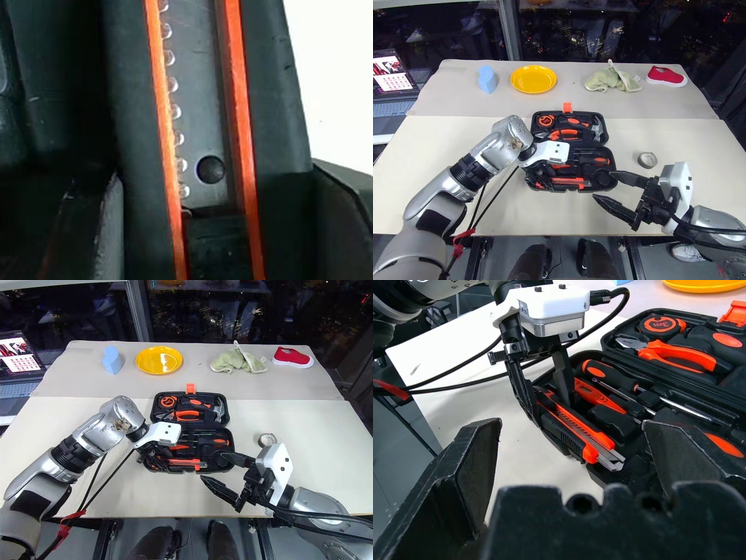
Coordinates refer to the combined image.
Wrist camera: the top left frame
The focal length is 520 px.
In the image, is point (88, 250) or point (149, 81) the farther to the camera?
point (149, 81)

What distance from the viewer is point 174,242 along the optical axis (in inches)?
3.69

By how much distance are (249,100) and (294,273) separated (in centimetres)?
3.3

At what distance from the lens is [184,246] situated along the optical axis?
0.310ft

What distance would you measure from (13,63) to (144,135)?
3.0 centimetres

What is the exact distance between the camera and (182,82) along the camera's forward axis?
0.324 feet

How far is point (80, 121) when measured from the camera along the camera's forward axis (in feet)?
0.337

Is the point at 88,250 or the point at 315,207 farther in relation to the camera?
the point at 315,207

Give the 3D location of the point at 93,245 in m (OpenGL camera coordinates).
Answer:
(-0.014, -0.015, -0.075)

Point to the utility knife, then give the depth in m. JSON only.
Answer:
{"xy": [200, 98], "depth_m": 0.099}

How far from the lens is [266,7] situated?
3.86 inches

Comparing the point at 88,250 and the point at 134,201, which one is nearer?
the point at 88,250

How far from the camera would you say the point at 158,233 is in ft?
0.308

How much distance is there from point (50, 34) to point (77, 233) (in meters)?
0.045

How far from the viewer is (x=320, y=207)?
9.4 centimetres

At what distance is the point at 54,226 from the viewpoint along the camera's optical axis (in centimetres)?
8.4

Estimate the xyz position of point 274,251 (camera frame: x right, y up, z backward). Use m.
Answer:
(0.016, -0.020, -0.094)
